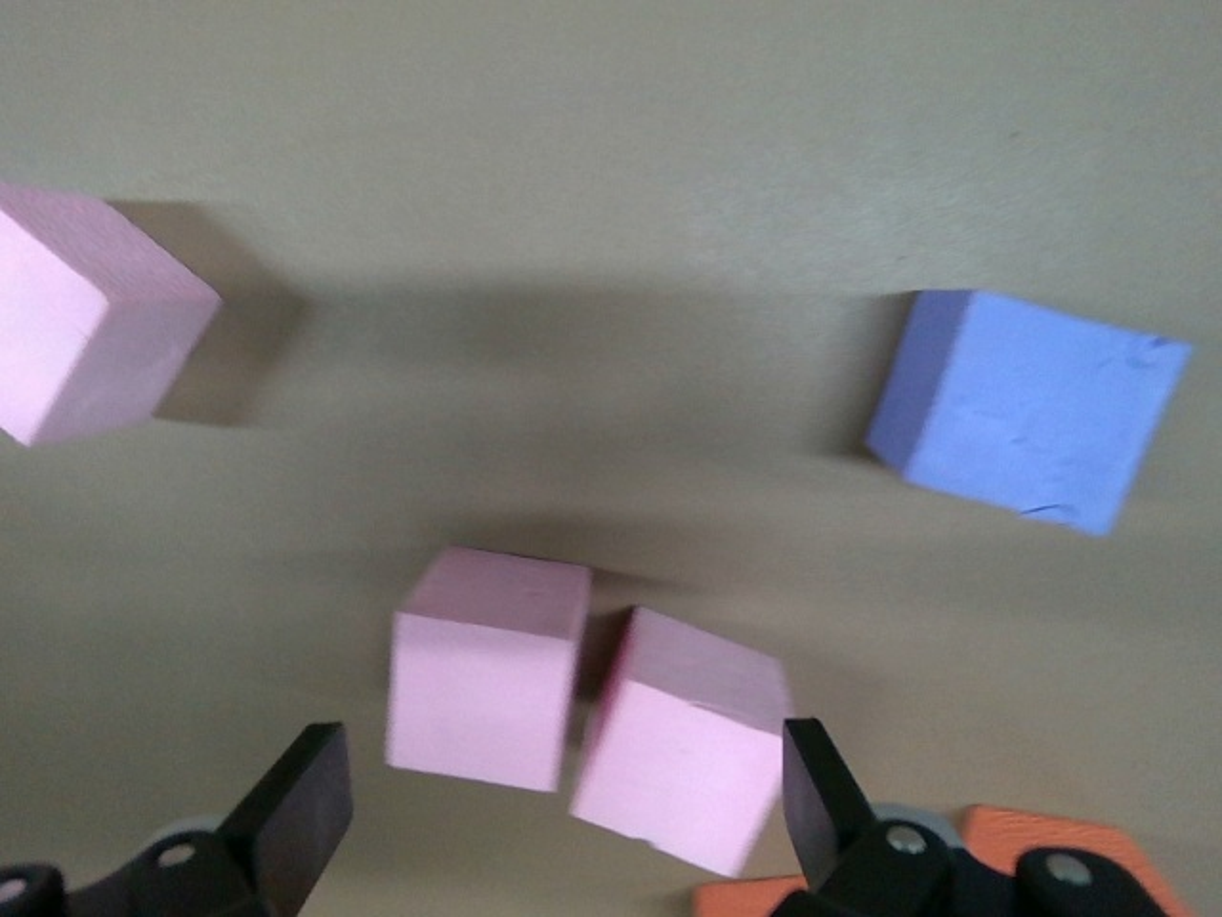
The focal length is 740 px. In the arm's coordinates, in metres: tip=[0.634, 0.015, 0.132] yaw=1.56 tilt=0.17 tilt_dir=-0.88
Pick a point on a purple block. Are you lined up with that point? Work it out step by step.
Purple block: at (1022, 405)
Spot straight below the gripper: (627, 535)
Offset right in the picture ≈ 0.121 m
Offset up in the picture ≈ 0.061 m
Picture right, in the arm's axes = (cos(yaw), sin(yaw)) = (cos(1.56), sin(1.56)) = (0.011, 1.000)
Picture up, in the arm's axes = (-sin(yaw), cos(yaw)) = (-1.000, 0.011)
Move = offset right × picture right + offset up × picture up = 0.121 × (0.011, 1.000) + 0.061 × (-1.000, 0.011) = (-0.060, 0.122) m
Goal = tip + move = (0.634, 0.015) + (-0.060, 0.122) = (0.574, 0.137) m
Distance to move = √((-0.060)² + 0.122²) = 0.136 m
Lined up (within 0.02 m)? 0.136 ≥ 0.02, so no
